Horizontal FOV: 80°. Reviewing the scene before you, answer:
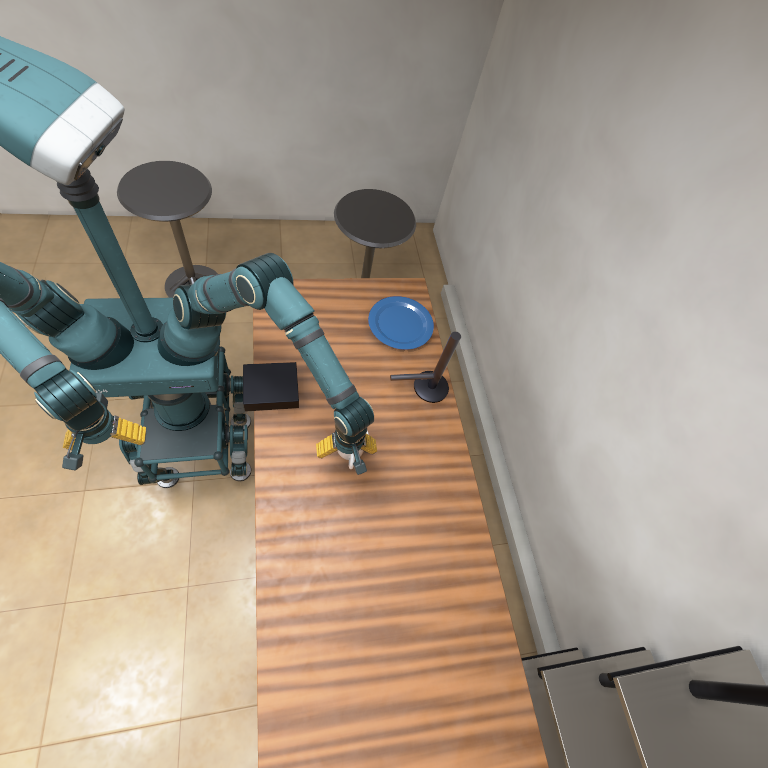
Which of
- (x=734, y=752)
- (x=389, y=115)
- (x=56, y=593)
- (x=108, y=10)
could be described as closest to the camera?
(x=734, y=752)

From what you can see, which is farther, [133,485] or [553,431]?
[133,485]

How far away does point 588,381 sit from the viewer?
1.627 metres

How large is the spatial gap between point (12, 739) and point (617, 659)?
2020mm

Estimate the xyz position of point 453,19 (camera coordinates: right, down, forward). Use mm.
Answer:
(332, -1740, 2166)

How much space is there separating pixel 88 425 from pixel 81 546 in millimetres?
1423

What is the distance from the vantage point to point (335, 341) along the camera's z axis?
1438 millimetres

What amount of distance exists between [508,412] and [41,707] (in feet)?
7.148

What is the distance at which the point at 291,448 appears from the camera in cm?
123.8

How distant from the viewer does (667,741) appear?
951mm

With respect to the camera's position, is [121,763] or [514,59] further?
[514,59]

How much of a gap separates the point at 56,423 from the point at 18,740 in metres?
1.212

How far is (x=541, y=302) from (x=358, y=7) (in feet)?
5.212

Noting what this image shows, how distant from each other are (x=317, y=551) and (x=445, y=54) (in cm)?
243.4

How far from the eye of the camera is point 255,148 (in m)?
2.571

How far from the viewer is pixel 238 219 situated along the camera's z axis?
2959 mm

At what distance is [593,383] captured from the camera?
63.01 inches

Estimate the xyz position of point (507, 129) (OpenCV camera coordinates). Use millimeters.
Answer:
(571, -1177, 2098)

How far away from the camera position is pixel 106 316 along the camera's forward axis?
1.344 metres

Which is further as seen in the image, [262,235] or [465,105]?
[262,235]

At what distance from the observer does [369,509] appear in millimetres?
1187

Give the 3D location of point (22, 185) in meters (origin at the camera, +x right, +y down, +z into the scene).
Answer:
(-2.037, -1.118, 2.557)

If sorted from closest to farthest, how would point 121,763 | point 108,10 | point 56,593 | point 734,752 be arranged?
point 734,752 → point 121,763 → point 56,593 → point 108,10
